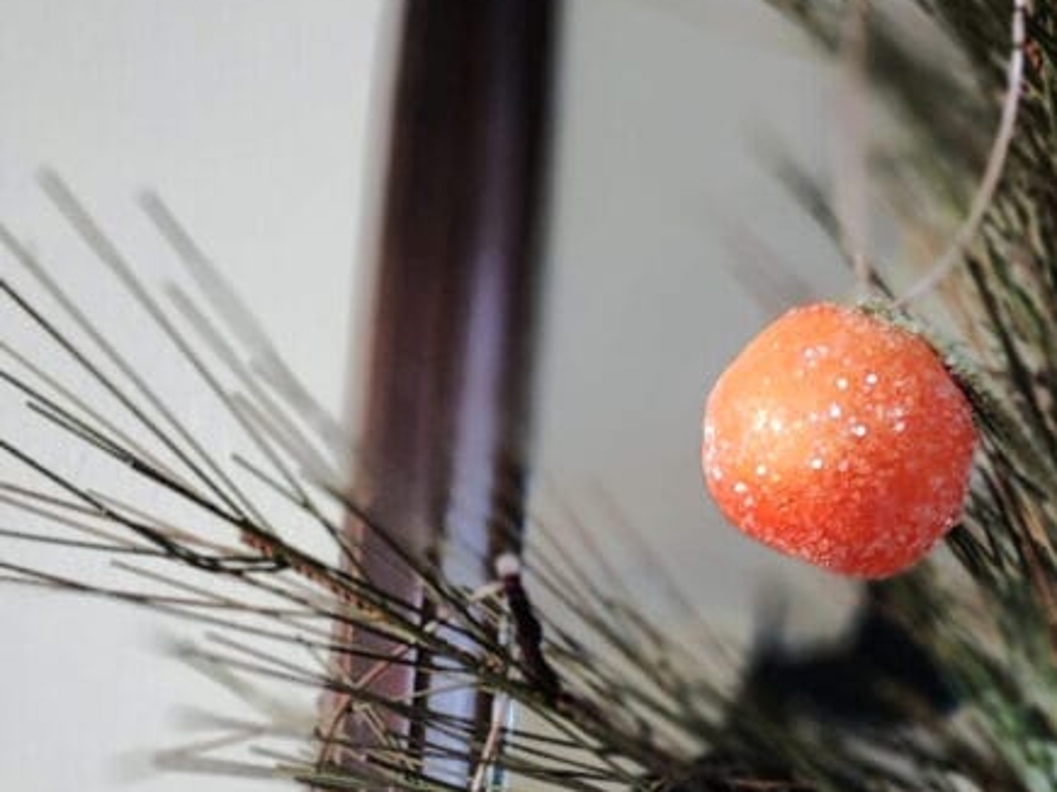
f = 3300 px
From the lens, the glittered orange ball at pixel (x=839, y=443) is about 432 mm away.
The span of the glittered orange ball at pixel (x=839, y=443) from edge to edge is 36 mm.
